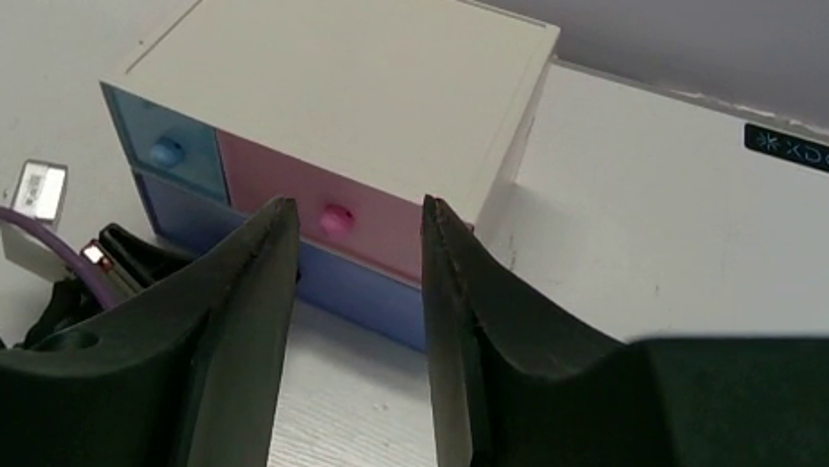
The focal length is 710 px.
Q1. Where along the depth axis is the light blue drawer located at 168,145, counting from the camera?
A1. Approx. 41.0 centimetres

Q2. Is the pink drawer located at 348,217 positioned less than 20 centimetres from the arm's fingertips? Return a boolean.
A2. False

Q3. What direction, left or right, puts the gripper in line with the light blue drawer located at 168,145?
A3. Left

